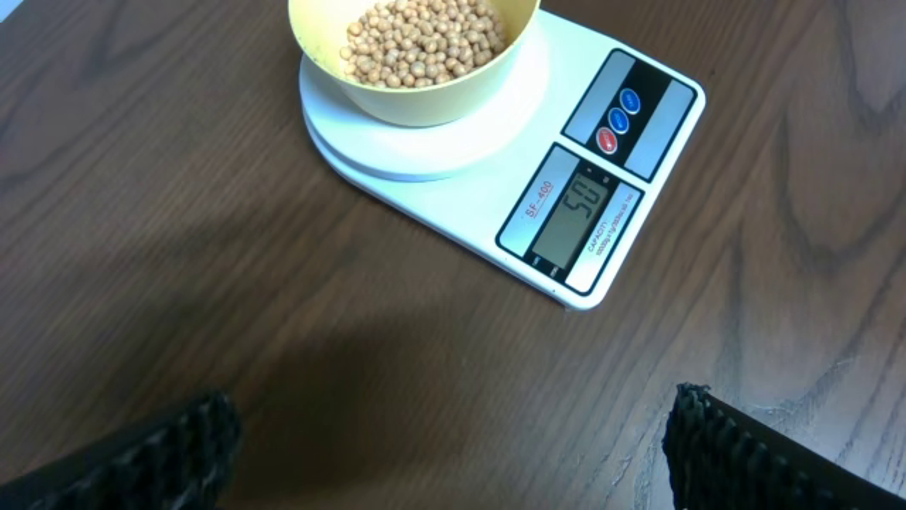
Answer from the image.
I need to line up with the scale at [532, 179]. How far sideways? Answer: 1.6 inches to the right.
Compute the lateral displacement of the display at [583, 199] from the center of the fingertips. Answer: 2.7 inches to the right.
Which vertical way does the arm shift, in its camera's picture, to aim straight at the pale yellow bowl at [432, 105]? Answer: Up.
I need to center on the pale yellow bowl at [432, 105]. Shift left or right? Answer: Left.
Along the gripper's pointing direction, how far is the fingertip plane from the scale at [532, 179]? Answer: 6.7 inches.
